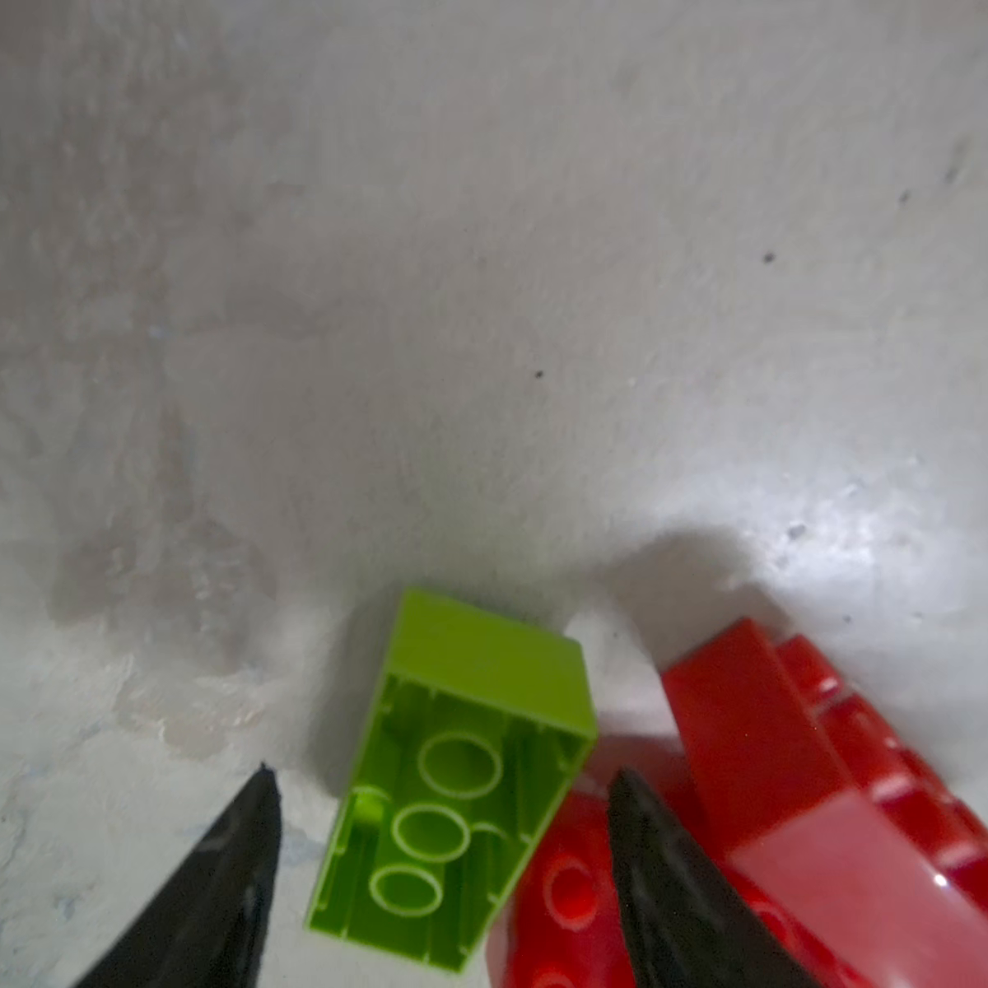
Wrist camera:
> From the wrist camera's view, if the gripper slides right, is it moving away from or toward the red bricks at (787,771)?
toward
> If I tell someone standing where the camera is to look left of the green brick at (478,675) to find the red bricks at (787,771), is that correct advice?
no
